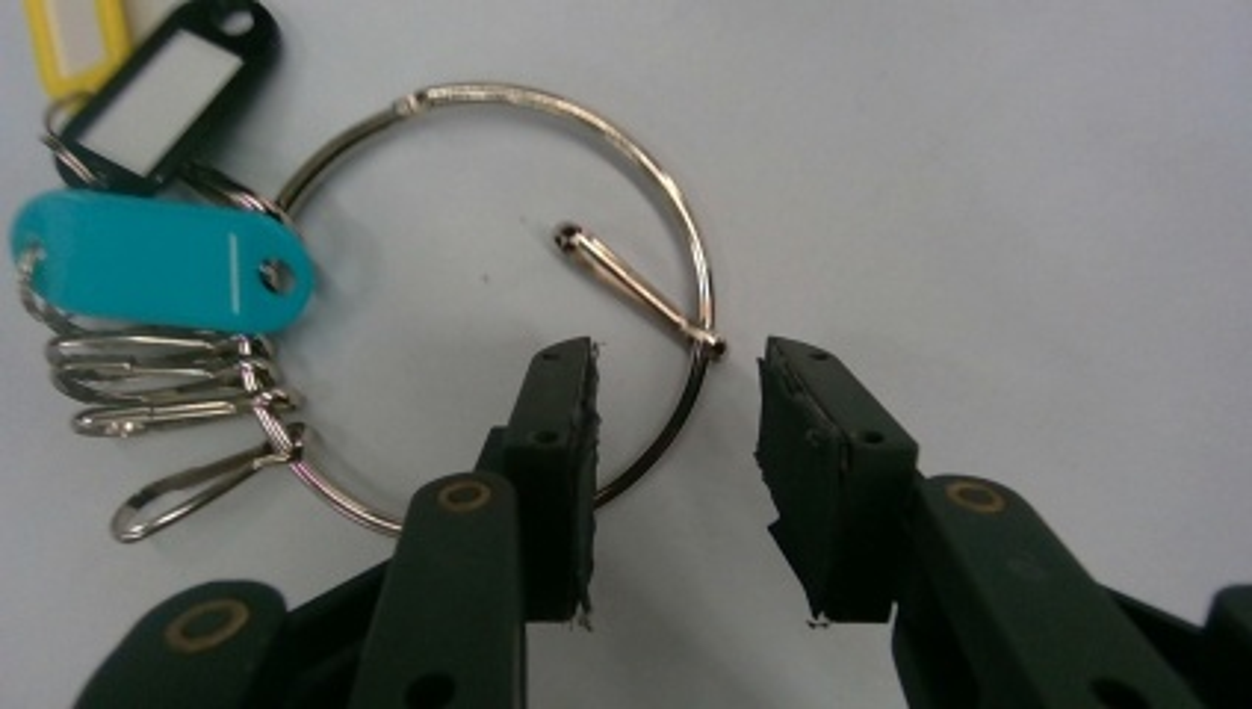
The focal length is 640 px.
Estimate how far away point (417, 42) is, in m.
0.12
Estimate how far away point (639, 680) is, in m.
0.13
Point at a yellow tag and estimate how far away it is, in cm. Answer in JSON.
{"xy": [81, 36], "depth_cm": 12.0}
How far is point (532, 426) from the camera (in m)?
0.08
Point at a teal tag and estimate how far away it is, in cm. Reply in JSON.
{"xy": [149, 261], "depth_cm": 11.0}
